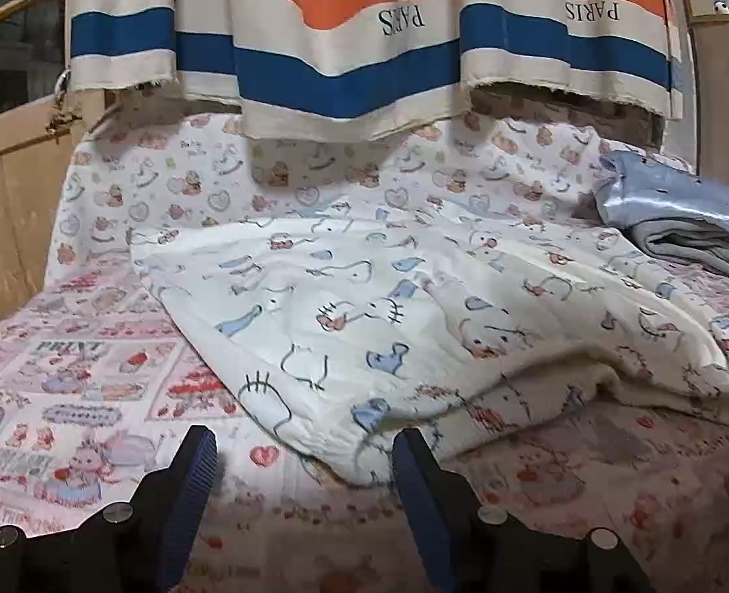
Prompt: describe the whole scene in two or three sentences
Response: A rumpled white fabric item with a cartoon print lies on a pink patterned cloth, with two dark gripper fingers in the foreground. Behind it is a white cloth printed with bears and hearts, and a cream, blue and orange fabric with upside-down PARIS lettering hangs above. A folded shiny blue-grey cloth sits on the right, and there's some wood at the left edge.

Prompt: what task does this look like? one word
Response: Folding

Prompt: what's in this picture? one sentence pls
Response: A two-fingered gripper is facing a white cartoon-print cloth item spread on a pink patterned surface.

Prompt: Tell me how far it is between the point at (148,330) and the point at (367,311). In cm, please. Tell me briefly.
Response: About 13.4cm, straight-line.

